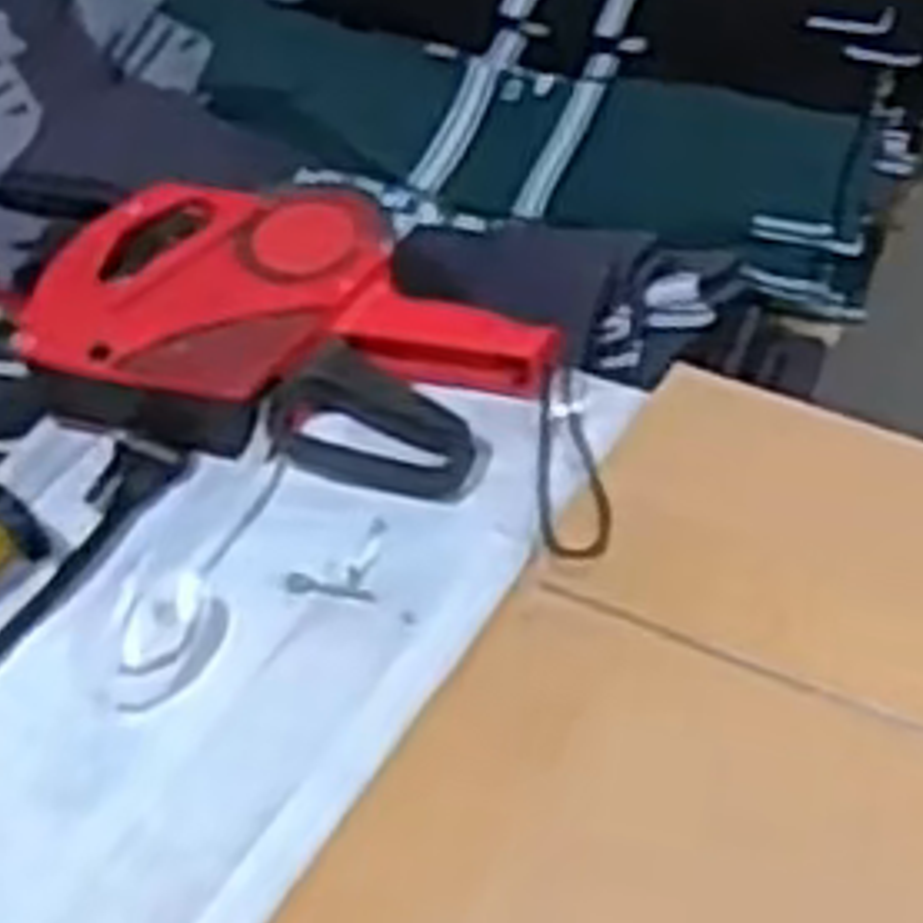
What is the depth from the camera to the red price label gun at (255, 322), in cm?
84.8
